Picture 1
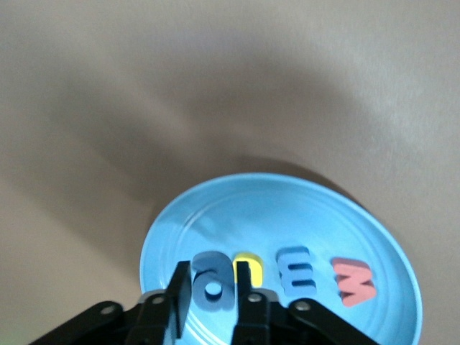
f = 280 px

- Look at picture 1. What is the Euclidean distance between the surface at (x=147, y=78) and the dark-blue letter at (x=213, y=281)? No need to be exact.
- Close to 14 cm.
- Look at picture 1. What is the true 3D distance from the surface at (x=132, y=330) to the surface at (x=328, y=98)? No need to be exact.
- Roughly 16 cm in a straight line.
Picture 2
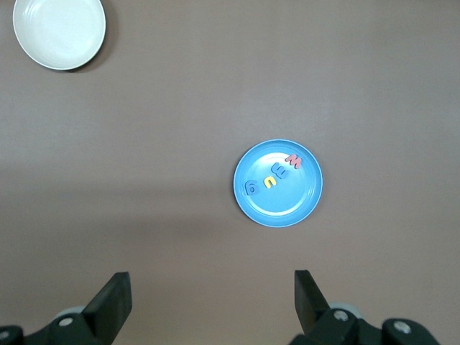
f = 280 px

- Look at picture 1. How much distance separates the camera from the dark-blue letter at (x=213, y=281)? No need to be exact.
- I'd say 14 cm.
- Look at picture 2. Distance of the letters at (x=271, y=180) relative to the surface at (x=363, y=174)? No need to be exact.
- approx 21 cm
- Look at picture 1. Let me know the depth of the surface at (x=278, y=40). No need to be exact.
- It's 17 cm away.
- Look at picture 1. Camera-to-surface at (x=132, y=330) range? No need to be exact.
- 9 cm, roughly.
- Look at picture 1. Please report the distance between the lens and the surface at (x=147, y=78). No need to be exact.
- I'd estimate 20 cm.
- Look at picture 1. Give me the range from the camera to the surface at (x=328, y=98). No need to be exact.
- 17 cm from the camera.
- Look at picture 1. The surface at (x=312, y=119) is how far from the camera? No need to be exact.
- Maybe 18 cm.
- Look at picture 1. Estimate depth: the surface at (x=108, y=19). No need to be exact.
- Maybe 19 cm.
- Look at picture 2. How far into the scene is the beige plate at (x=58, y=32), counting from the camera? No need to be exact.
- About 61 cm from the camera.
